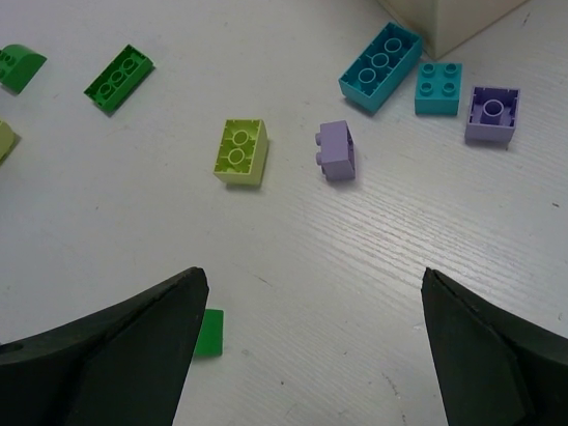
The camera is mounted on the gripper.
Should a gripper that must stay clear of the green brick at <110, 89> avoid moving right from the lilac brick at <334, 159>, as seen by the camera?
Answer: no
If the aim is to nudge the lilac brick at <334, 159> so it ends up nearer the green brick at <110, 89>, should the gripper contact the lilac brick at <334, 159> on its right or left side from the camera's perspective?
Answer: right
